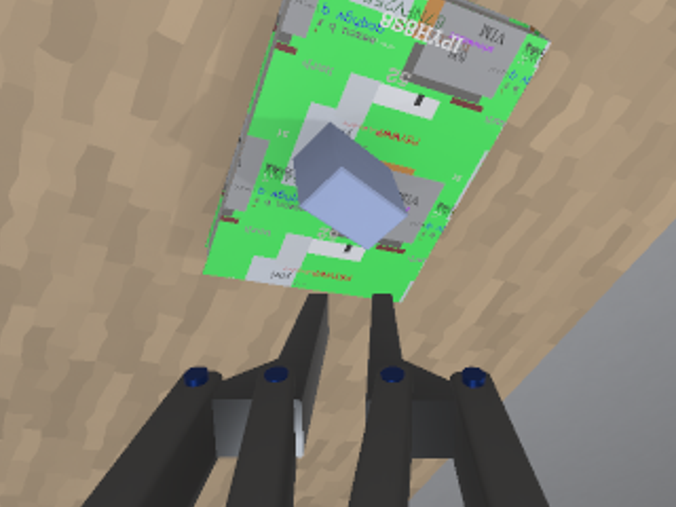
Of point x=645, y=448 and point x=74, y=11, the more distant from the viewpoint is point x=645, y=448.
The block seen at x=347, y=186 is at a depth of 28.2 centimeters.
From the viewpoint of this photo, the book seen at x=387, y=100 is 30.5 centimeters away.
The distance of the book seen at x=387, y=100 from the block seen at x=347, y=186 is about 6.3 centimeters.
